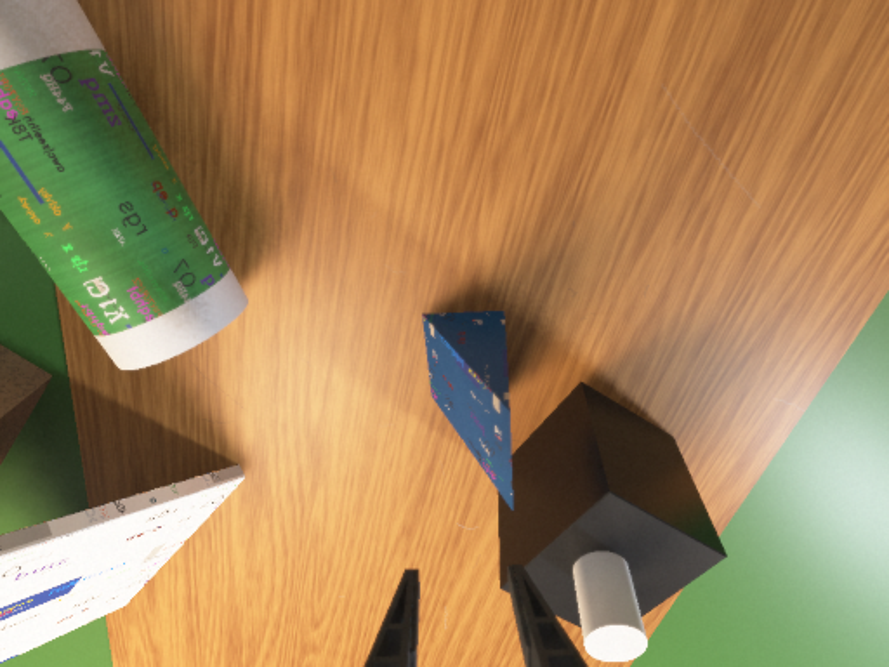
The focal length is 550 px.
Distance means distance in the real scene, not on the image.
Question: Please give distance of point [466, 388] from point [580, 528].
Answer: 0.07 m.

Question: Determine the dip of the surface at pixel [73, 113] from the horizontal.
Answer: 53°.

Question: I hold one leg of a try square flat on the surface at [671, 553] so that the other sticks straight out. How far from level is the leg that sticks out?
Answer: 90°.

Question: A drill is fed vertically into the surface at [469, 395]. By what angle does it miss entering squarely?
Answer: 63°.

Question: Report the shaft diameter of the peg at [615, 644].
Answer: 0.02 m.

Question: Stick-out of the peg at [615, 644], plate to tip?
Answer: 0.03 m.

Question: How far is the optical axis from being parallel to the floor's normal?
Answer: 29°.

